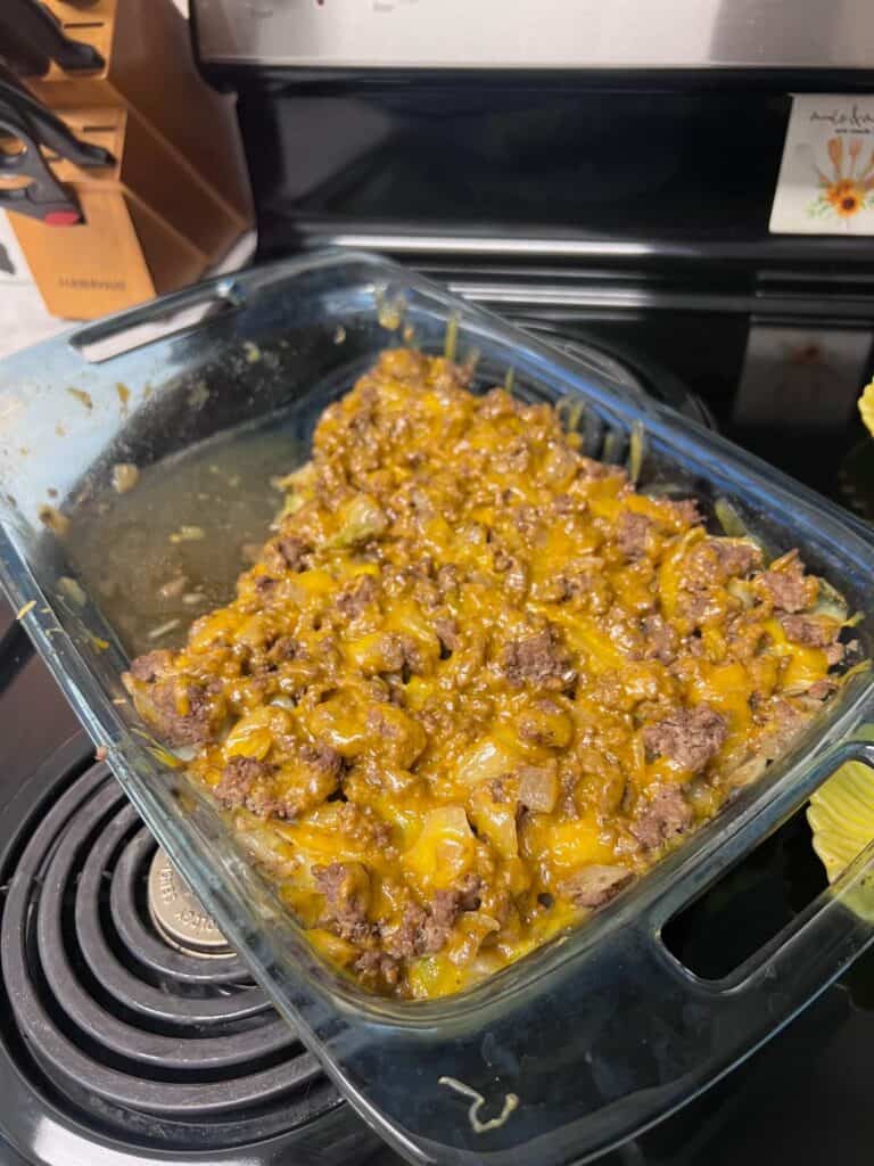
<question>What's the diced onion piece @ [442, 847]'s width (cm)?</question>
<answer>About 2.0 cm.</answer>
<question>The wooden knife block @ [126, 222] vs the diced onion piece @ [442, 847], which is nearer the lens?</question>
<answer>The diced onion piece.</answer>
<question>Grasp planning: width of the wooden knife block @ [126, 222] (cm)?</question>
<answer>About 10.1 cm.</answer>
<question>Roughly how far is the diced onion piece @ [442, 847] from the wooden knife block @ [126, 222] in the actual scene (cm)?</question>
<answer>About 36.2 cm.</answer>
